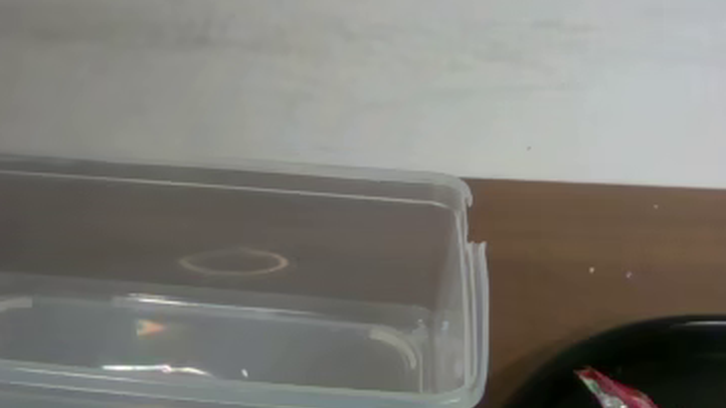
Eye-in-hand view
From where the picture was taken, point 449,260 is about 36.1 cm away.
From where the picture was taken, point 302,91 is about 60.6 cm away.
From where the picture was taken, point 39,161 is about 38.4 cm away.
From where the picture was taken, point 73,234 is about 40.7 cm away.
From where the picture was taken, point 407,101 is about 60.8 cm away.
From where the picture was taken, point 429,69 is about 59.4 cm away.
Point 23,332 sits 38.3 cm from the camera.
